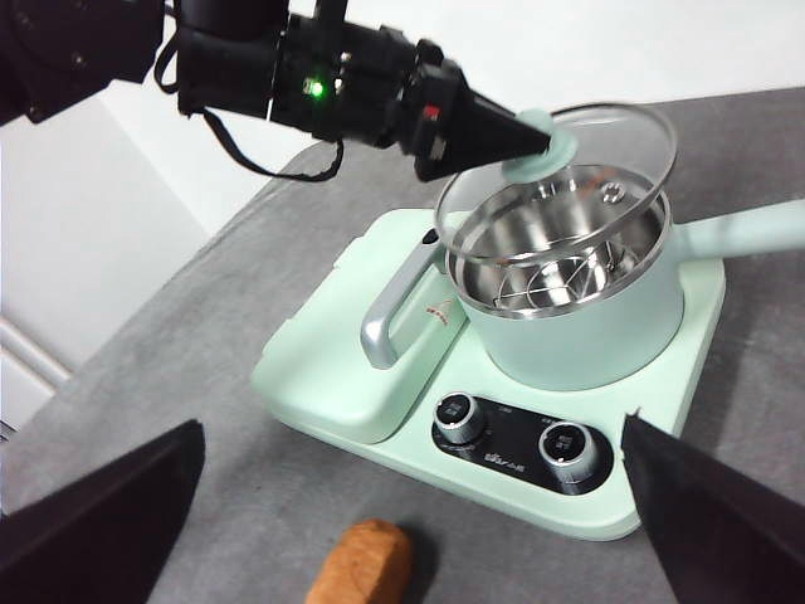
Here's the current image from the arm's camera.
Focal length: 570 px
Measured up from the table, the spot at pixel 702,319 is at 5.5 centimetres.
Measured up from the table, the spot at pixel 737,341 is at 0.0 centimetres.
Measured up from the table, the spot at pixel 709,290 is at 5.5 centimetres.
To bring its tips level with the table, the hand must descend 29.3 centimetres.
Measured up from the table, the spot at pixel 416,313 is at 9.8 centimetres.
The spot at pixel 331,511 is 0.0 centimetres above the table.
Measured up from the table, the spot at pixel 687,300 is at 5.6 centimetres.
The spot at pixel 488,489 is 5.3 centimetres above the table.
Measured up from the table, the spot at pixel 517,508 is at 4.9 centimetres.
